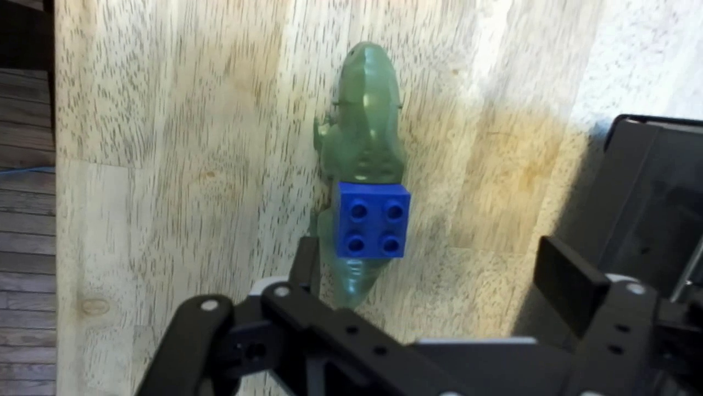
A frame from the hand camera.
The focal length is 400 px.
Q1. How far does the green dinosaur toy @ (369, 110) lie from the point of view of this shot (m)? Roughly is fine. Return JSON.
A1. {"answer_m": 0.19}

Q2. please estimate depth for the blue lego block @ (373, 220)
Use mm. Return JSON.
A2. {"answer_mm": 197}

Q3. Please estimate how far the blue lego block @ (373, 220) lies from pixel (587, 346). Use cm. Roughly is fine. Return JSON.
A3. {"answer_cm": 12}

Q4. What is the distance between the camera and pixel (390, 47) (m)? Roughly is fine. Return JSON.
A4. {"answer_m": 0.23}

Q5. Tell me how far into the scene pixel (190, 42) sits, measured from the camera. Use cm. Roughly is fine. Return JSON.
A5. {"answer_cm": 21}

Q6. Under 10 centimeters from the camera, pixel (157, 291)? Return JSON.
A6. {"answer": false}

